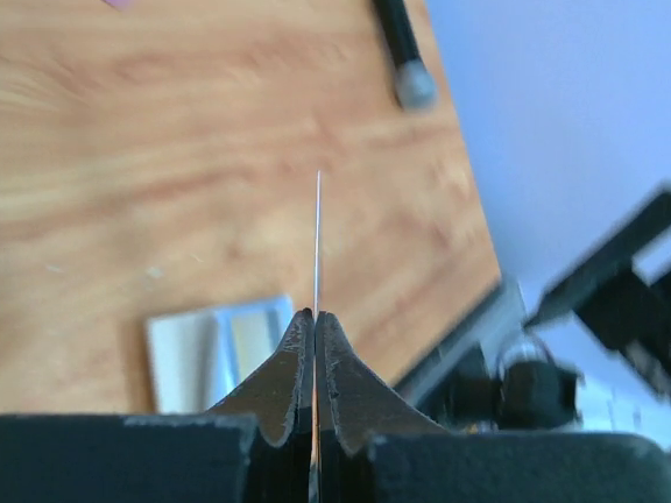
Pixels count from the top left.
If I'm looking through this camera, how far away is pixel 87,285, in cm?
32.4 cm

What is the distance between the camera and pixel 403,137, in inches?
25.9 in

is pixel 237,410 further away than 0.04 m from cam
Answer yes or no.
yes

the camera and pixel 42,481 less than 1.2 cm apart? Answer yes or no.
no

